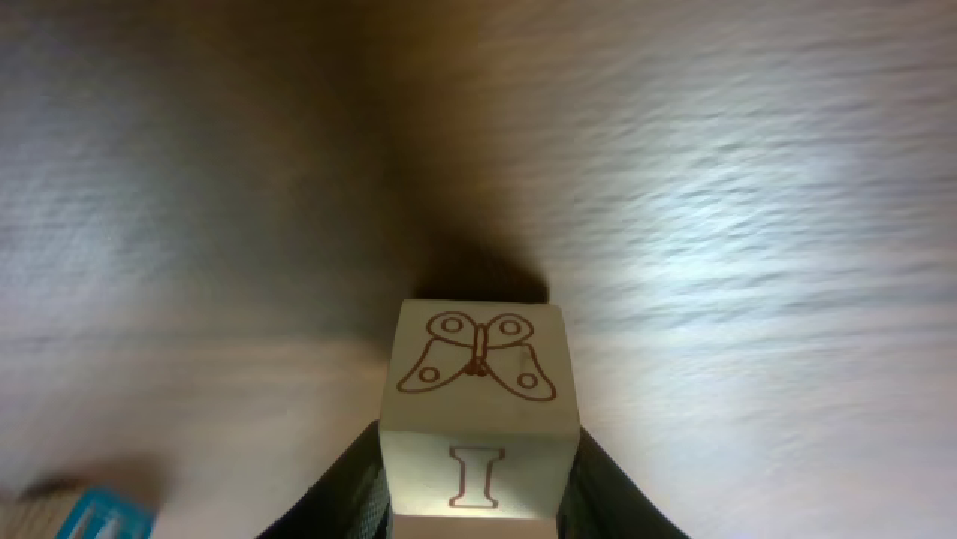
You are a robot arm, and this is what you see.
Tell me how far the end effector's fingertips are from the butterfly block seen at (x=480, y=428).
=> I'd put it at 2.3cm.
